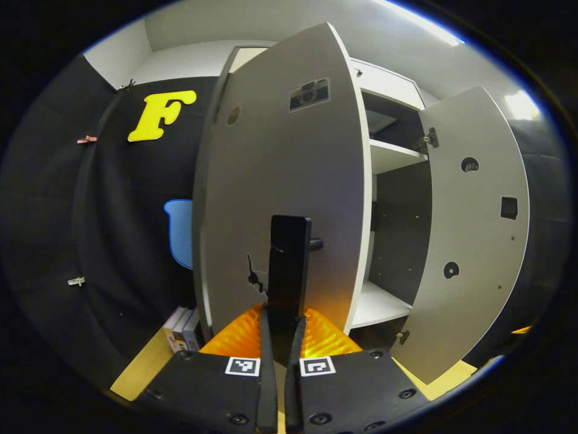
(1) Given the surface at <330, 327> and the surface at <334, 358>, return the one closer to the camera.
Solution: That would be the surface at <334, 358>.
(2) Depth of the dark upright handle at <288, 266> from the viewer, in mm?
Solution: 99 mm, roughly.
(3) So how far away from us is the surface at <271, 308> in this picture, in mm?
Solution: Around 101 mm.
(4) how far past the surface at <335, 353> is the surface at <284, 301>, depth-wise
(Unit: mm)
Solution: It's 35 mm deeper.
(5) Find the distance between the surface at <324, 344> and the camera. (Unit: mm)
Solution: The surface at <324, 344> sits about 71 mm away.
